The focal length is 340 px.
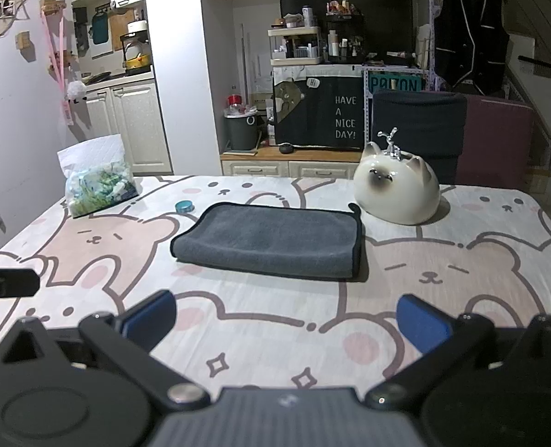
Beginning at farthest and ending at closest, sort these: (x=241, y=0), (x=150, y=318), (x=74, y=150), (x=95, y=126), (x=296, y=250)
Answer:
1. (x=95, y=126)
2. (x=241, y=0)
3. (x=74, y=150)
4. (x=296, y=250)
5. (x=150, y=318)

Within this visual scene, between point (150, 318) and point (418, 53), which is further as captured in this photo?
point (418, 53)

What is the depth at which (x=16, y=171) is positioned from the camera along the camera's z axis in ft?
3.005

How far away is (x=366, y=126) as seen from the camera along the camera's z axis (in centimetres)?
208.7

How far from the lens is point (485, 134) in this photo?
1640 millimetres

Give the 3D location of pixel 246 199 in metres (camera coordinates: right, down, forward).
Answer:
(-0.062, -0.051, 0.717)

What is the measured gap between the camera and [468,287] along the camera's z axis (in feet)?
1.413

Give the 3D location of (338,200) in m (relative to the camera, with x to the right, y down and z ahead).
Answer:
(0.127, -0.047, 0.679)

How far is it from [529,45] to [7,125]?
264.2 centimetres

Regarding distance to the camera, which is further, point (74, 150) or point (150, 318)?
point (74, 150)

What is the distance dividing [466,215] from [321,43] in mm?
1851

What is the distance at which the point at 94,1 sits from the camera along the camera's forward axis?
2.300 metres

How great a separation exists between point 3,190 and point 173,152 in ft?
5.591

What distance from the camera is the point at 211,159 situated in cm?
246.6

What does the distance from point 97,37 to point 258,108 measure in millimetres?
1837

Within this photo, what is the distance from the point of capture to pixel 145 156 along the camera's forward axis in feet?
8.625

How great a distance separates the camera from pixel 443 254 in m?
0.499

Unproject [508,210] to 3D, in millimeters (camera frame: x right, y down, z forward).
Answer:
(480, -25, 587)

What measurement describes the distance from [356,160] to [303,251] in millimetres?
1796

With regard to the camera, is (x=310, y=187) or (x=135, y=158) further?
(x=135, y=158)

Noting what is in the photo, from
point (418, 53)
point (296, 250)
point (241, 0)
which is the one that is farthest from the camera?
point (241, 0)

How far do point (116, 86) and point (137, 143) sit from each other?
1.677 ft

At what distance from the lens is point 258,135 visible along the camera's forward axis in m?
2.479
